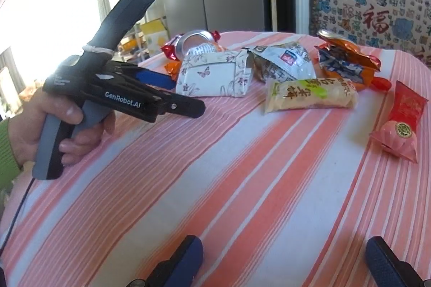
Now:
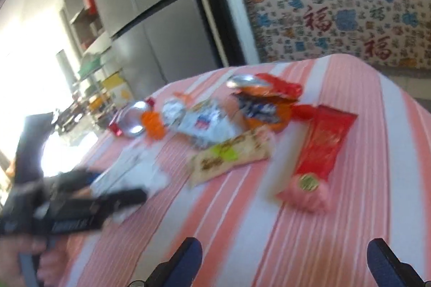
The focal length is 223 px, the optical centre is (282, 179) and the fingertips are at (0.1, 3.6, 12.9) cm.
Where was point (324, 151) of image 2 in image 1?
[414, 111]
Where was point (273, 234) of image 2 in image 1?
[359, 169]
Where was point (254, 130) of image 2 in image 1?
[342, 79]
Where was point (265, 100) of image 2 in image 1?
[354, 58]
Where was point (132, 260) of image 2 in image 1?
[176, 169]
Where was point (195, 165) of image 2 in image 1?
[278, 90]
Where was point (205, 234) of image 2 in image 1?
[281, 156]
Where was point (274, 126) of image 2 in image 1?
[355, 84]
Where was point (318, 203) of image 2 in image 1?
[410, 150]
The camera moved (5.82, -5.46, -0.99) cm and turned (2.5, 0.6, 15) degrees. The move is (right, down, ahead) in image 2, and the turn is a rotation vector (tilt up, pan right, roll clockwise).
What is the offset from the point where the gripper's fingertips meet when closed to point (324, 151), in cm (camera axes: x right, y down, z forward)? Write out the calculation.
Match in image 1: (414, 111)
Lens distortion: too large to triangulate
Depth ≈ 17.7 cm
Right of the camera = (x - centre x) * depth / focal length = (324 - 282) * 17.7 / 223 = 3.3 cm
Down from the camera = (y - centre y) * depth / focal length = (151 - 179) * 17.7 / 223 = -2.2 cm
From the fingertips = (right, down, depth) - fingertips = (3.3, -2.2, 17.7) - (0.1, 3.6, 12.9) = (3.2, -5.8, 4.8) cm
Between the fingers? no
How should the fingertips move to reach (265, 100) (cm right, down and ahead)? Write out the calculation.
Match in image 1: (354, 58)
Lens distortion: too large to triangulate
Depth ≈ 22.9 cm
Right of the camera ≈ -1.8 cm
Down from the camera ≈ -8.6 cm
From the fingertips = (right, down, depth) - fingertips = (-1.8, -8.6, 22.9) - (0.1, 3.6, 12.9) = (-1.9, -12.2, 10.0) cm
Between the fingers? no
